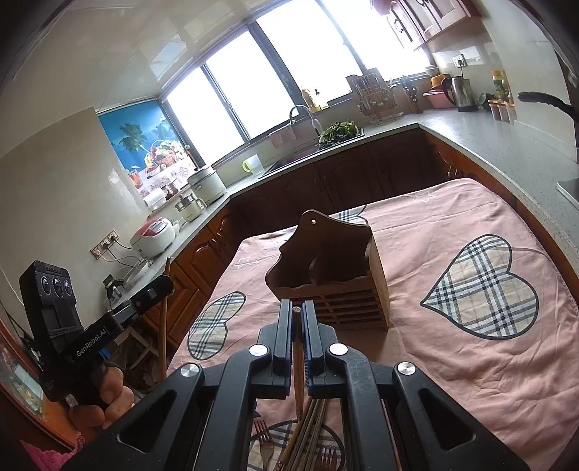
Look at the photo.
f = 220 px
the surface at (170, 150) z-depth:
78 in
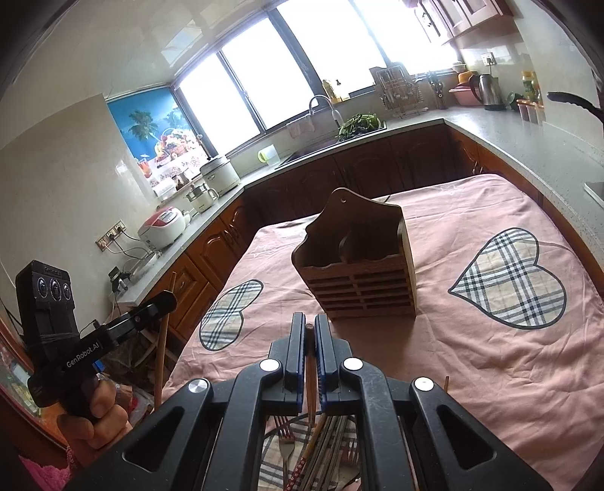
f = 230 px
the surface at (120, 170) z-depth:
48 in
